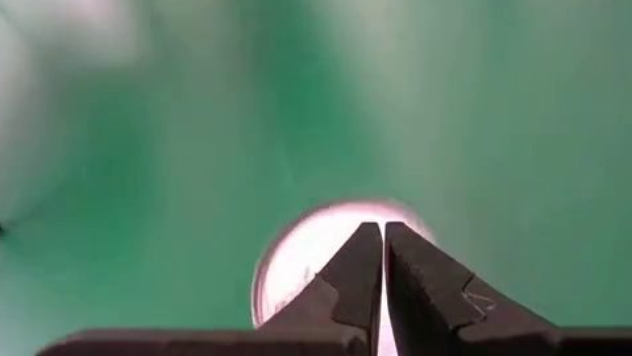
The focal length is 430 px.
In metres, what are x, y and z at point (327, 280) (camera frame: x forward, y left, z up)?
(0.073, -0.002, -0.017)

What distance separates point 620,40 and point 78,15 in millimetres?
489

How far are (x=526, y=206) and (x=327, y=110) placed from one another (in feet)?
0.457

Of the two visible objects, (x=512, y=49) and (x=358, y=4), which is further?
(x=358, y=4)

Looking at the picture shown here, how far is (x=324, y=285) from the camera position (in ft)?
0.234

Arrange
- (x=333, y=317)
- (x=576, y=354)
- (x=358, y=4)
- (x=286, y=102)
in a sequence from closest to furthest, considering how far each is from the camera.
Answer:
(x=576, y=354)
(x=333, y=317)
(x=286, y=102)
(x=358, y=4)

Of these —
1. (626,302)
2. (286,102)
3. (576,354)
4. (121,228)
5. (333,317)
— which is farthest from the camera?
(286,102)

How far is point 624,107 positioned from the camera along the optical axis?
9.13 inches

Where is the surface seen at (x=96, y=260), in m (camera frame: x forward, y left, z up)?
(0.269, 0.133, -0.050)

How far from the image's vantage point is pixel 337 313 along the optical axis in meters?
0.062

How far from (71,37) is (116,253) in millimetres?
271

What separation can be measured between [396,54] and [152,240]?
205 mm

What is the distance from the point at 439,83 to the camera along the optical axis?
0.909 ft

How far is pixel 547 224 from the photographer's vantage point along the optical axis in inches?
8.20

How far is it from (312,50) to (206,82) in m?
0.087

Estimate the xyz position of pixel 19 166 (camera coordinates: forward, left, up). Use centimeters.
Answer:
(33.7, 22.5, 0.9)

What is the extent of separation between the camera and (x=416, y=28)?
313 millimetres

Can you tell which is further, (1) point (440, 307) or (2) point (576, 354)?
(1) point (440, 307)

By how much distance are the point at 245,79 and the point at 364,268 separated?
274mm

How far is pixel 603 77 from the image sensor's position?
24.7 centimetres

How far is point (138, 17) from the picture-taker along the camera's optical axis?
0.417 m

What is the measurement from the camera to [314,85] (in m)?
0.306
